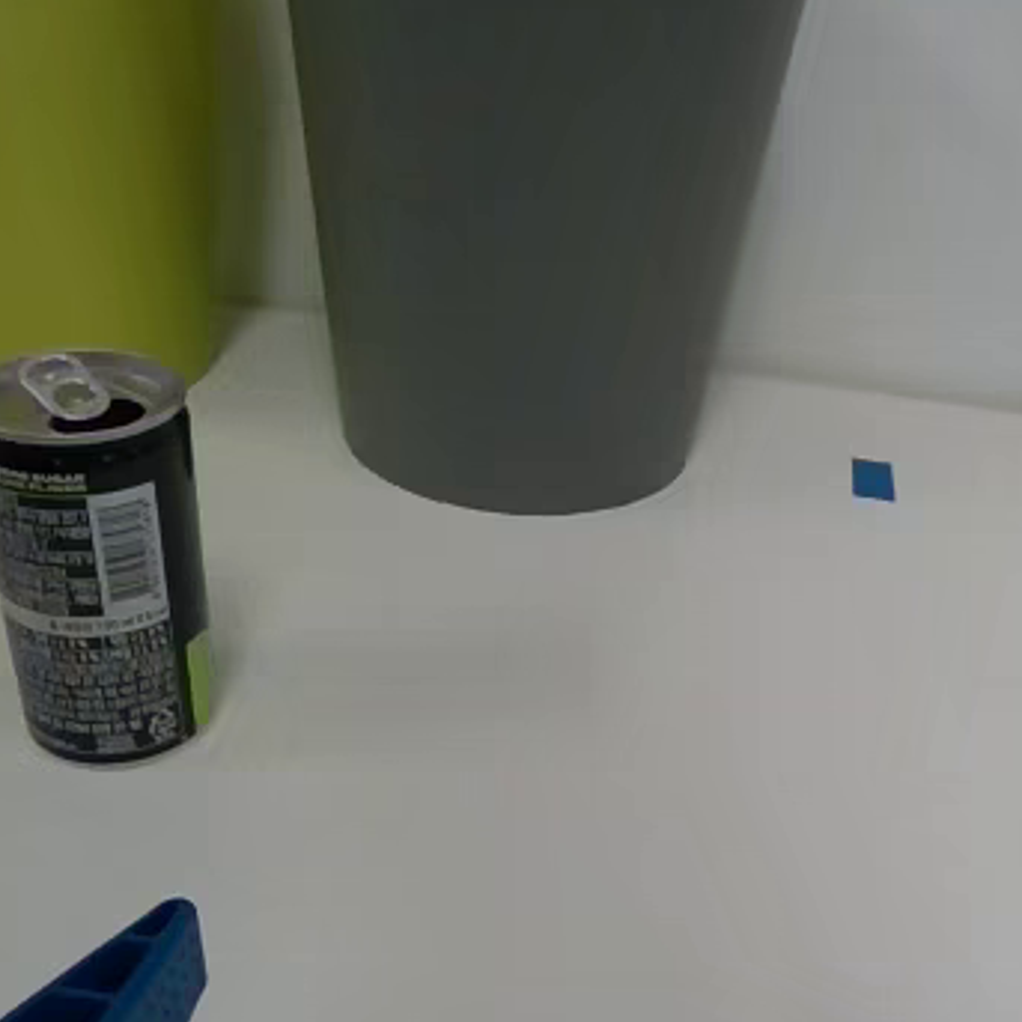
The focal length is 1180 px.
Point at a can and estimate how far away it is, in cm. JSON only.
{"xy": [90, 555], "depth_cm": 28.5}
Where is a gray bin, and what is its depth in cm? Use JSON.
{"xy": [537, 165], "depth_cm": 38.5}
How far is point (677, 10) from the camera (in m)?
0.360
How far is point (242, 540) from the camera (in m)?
0.431
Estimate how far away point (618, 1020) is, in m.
0.274
